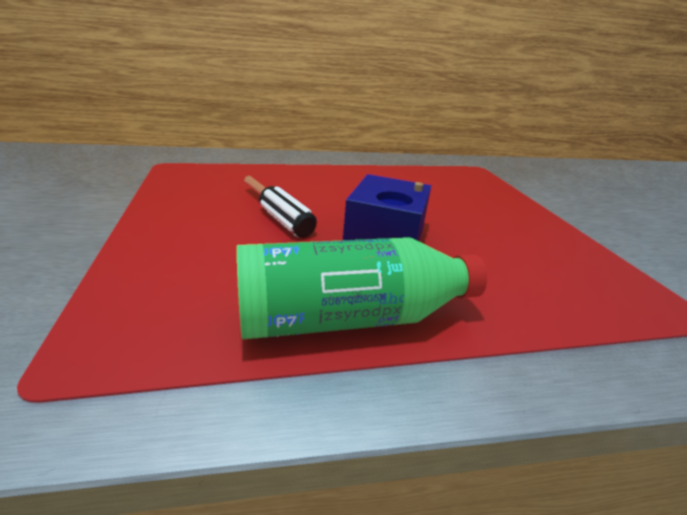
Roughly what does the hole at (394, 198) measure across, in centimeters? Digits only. 3
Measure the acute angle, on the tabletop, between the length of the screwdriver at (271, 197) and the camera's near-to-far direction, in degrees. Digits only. 37
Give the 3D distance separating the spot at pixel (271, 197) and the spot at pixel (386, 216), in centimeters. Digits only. 12
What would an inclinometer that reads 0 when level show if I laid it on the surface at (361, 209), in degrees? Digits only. 90
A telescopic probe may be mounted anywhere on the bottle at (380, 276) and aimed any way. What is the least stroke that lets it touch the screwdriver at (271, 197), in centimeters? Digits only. 8
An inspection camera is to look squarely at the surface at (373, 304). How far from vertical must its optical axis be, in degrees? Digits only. 82
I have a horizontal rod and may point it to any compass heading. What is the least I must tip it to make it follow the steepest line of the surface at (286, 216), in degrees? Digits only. 67
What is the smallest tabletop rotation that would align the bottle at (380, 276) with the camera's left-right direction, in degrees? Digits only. 13
